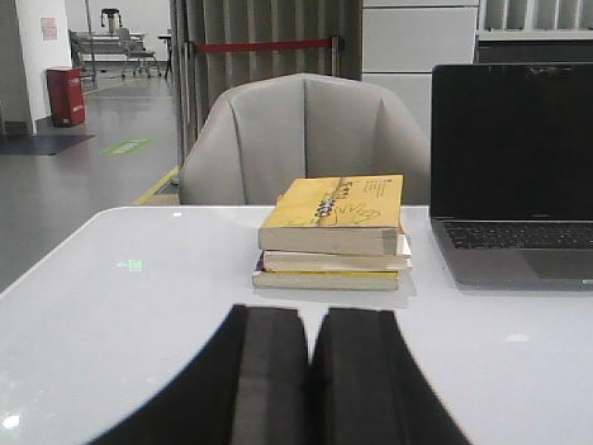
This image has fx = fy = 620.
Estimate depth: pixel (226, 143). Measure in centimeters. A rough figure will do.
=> 115
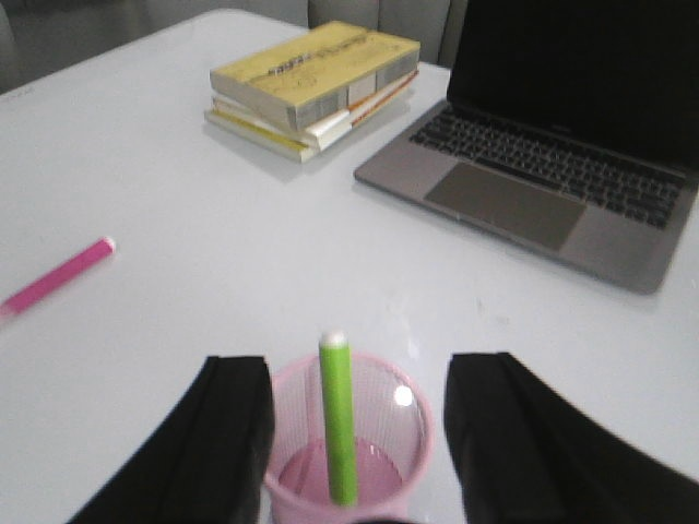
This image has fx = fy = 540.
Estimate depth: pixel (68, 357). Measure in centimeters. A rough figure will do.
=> 40
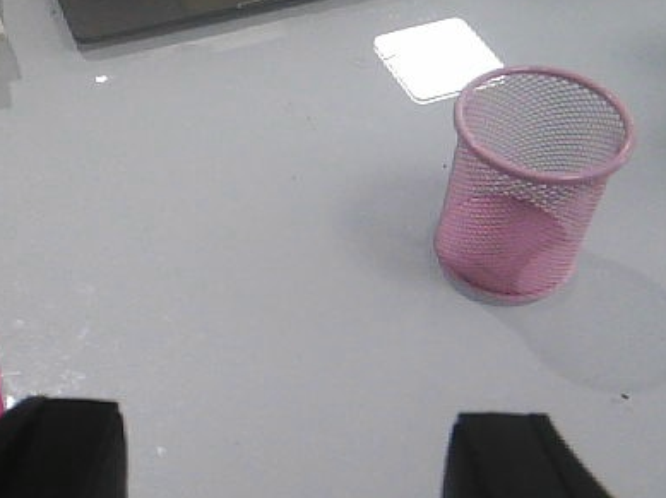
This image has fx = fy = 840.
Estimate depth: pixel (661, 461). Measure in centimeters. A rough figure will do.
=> 42
